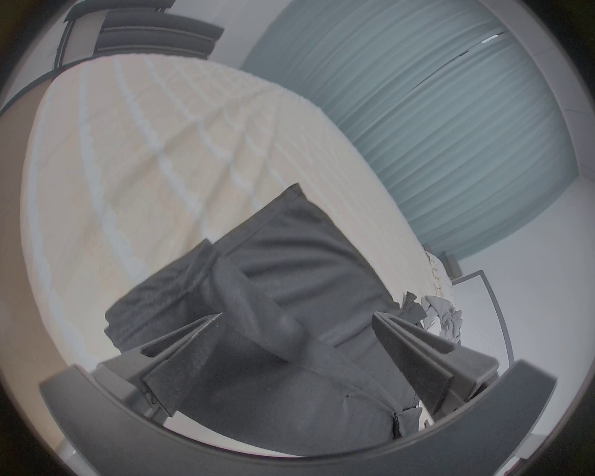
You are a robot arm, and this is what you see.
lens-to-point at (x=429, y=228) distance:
135.8 cm
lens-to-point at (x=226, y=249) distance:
14.2 cm
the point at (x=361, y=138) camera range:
125.3 cm
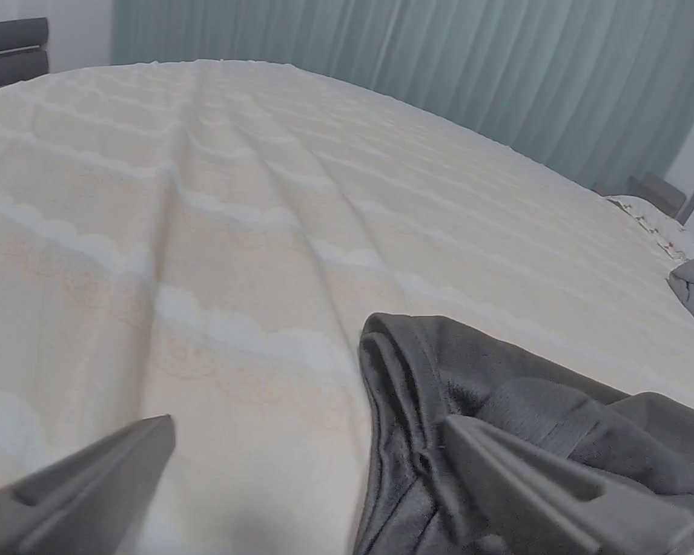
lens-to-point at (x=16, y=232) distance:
10.2 cm
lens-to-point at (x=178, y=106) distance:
28.9 cm
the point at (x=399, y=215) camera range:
24.4 cm
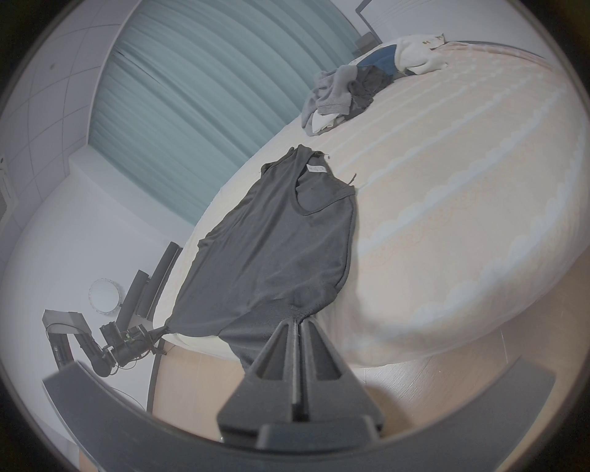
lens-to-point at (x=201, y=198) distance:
207.1 cm
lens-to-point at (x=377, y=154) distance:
19.6 cm
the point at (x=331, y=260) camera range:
14.4 cm
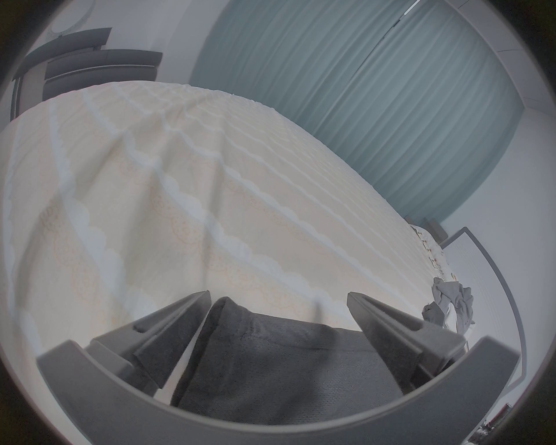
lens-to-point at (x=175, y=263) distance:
7.9 cm
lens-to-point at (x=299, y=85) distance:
100.9 cm
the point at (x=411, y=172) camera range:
107.7 cm
